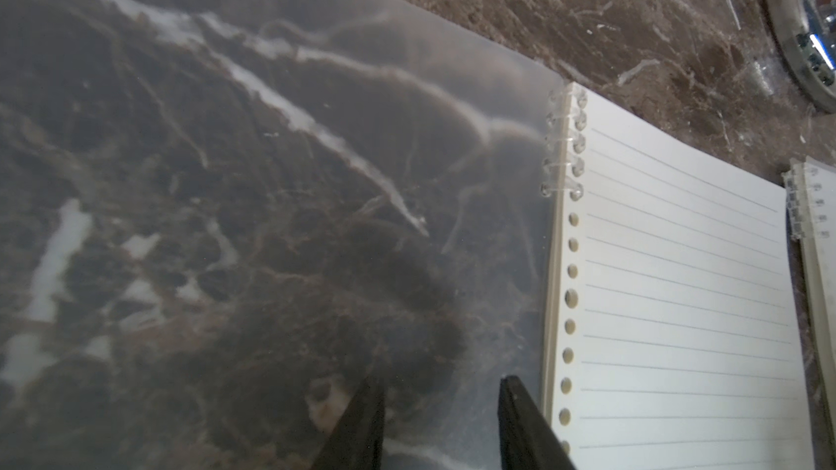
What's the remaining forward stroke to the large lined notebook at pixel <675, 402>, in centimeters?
Approx. 3.1 centimeters.
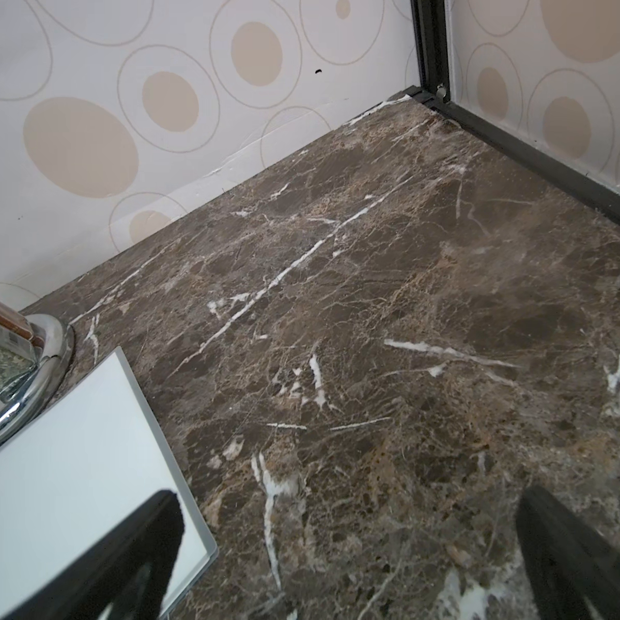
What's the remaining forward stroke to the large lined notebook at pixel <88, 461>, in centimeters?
Approx. 11.9 centimeters.
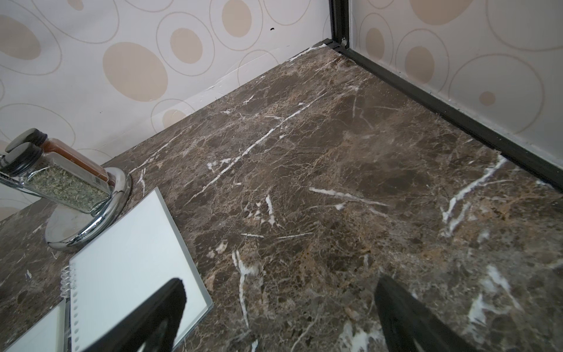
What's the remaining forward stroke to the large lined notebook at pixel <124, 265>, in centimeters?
Approx. 11.7 centimeters.
